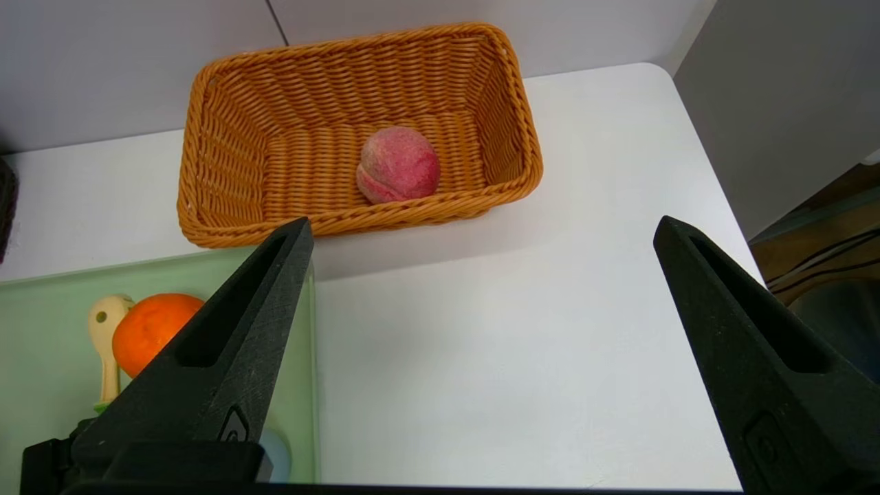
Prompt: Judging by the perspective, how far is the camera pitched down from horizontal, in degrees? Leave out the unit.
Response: 65

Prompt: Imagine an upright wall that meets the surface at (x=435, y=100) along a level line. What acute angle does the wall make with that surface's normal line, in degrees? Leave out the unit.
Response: 69

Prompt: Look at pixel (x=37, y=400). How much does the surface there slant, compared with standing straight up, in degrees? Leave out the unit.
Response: 90

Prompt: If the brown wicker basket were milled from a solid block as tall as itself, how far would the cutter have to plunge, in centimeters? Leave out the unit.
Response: 7.9

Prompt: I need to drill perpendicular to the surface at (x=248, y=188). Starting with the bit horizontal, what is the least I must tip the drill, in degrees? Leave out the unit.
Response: 25

